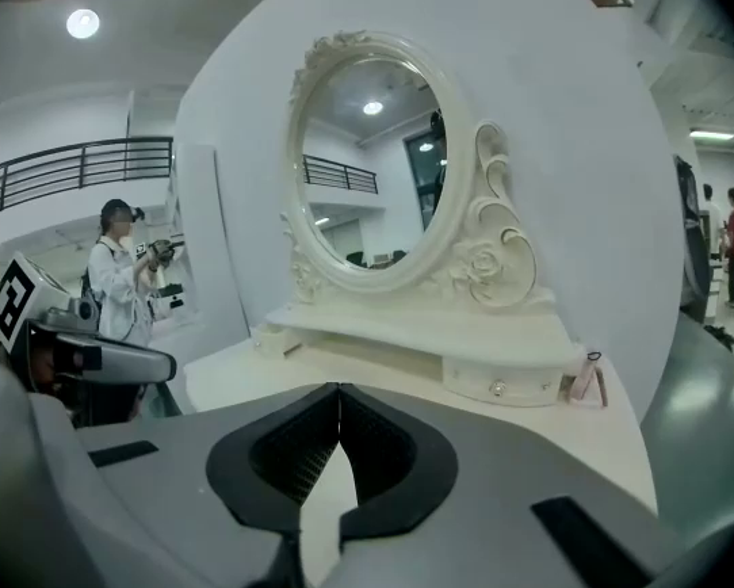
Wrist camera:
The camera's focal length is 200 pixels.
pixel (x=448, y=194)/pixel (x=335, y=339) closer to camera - pixel (x=448, y=194)
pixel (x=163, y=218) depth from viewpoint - 89 inches
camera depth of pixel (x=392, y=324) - 16 inches
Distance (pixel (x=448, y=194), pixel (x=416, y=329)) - 10 inches
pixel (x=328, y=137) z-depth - 18 inches
